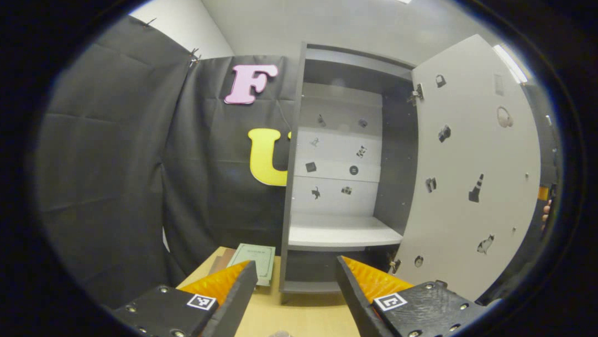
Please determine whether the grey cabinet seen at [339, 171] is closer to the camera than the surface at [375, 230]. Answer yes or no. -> No
